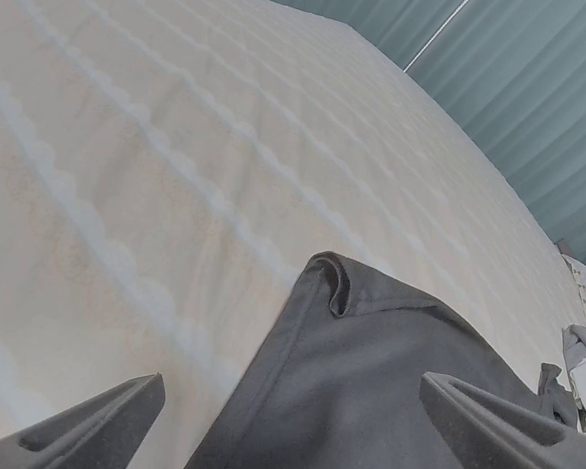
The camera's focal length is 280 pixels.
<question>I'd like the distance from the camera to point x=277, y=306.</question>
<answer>16.8 centimetres</answer>
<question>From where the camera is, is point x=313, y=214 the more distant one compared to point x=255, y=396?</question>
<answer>Yes</answer>
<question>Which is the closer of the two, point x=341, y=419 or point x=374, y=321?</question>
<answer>Point x=341, y=419</answer>
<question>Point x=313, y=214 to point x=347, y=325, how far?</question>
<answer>9.3 centimetres</answer>
